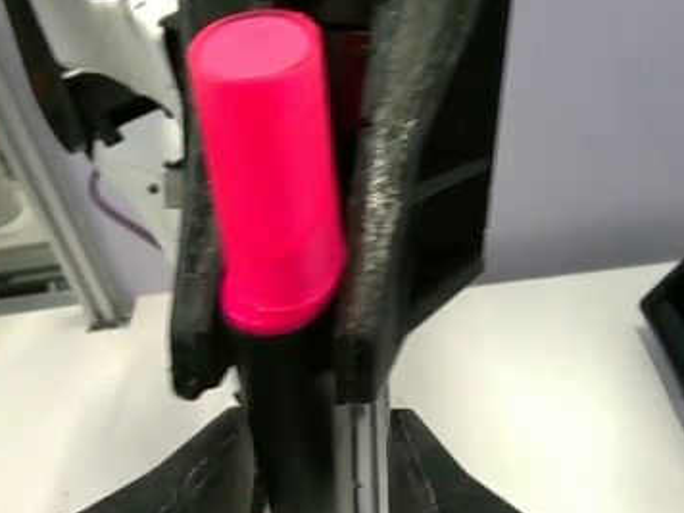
> How far apart are the fingertips and the pink tube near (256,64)?
a) 0.13 m b) 0.34 m c) 0.21 m d) 0.08 m
d
